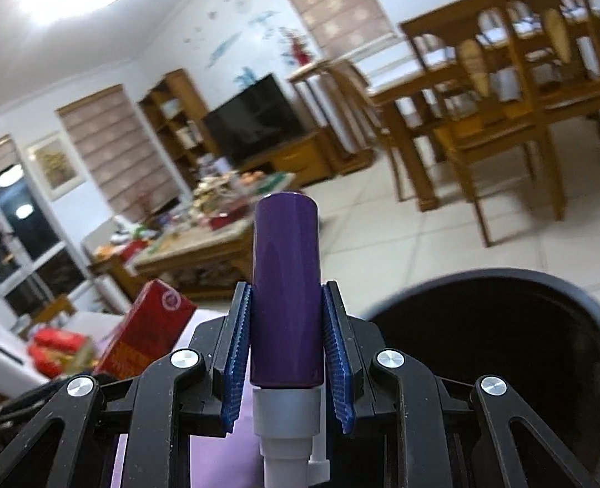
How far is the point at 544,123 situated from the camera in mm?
1038

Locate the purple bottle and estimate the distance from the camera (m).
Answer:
(287, 292), 0.117 m

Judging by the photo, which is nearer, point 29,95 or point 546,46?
point 546,46

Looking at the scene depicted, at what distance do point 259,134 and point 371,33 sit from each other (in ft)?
5.203

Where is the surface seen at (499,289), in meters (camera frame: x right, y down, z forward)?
(0.174, 0.043, 0.264)

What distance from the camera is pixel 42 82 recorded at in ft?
9.321

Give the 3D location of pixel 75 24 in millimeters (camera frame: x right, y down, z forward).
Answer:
(-2160, -2080, 2294)

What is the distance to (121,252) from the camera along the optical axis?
2.986m

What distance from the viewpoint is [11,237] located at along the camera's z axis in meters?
2.658

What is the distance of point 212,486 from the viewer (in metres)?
0.225

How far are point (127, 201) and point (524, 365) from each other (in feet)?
14.015

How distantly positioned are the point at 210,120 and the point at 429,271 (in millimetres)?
3214

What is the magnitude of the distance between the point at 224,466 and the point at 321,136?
318.3cm

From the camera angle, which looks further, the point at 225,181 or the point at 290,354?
the point at 225,181

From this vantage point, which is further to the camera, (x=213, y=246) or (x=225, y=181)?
(x=225, y=181)

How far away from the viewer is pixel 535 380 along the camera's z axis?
24.3 centimetres

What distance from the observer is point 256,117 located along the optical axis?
3441mm

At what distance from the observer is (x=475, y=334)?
288 mm
